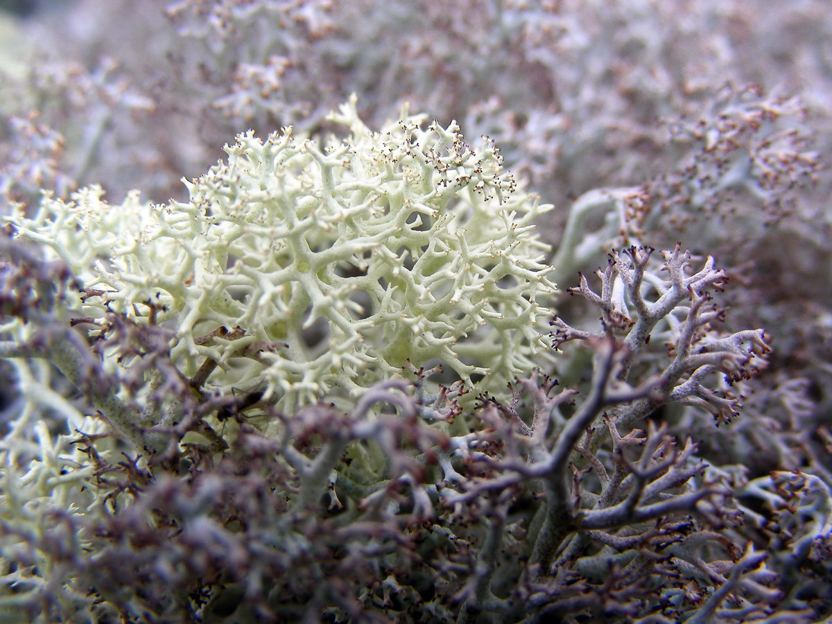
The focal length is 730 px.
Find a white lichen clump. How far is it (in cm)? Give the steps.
Pixel: (324, 261)
Edges: (21, 236), (549, 270)
Size in the image = √((549 − 21)² + (270 − 236)²) = 529 px
True size ≈ 5.3 cm
Distance = focal length × true size ÷ size in the image = 730 × 5.3 ÷ 529 = 7.3 cm
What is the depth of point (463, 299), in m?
0.073
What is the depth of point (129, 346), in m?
0.062
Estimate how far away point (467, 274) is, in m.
0.073
